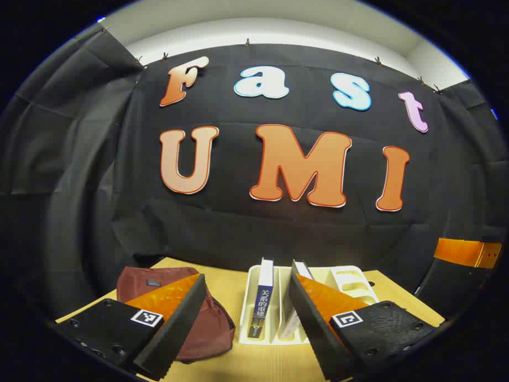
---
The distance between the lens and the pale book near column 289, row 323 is 30.8 centimeters.
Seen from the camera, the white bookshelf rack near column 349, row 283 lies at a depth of 41.0 centimeters.
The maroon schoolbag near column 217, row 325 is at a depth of 31.8 centimeters.
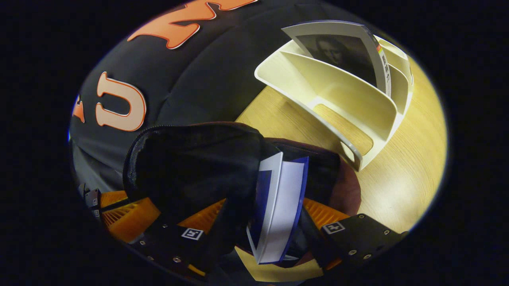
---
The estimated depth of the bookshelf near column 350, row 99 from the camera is 17.5 centimeters.
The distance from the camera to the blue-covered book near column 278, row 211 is 9.7 centimeters.
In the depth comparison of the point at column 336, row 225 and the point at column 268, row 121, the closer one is the point at column 336, row 225.
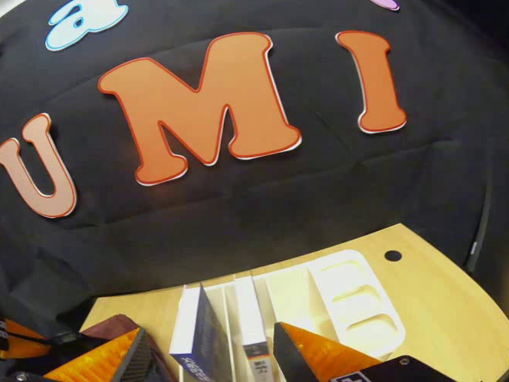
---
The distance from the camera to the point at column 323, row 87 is 47.7 centimeters.
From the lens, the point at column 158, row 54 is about 40.0 centimeters away.
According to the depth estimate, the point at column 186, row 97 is 44.6 centimeters from the camera.
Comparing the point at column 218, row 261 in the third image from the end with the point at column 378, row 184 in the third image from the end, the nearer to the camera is the point at column 378, row 184 in the third image from the end.
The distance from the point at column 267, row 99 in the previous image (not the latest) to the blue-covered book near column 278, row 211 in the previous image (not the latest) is 41.9 centimeters.
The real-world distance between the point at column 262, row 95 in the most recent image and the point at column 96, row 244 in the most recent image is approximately 60.4 centimeters.
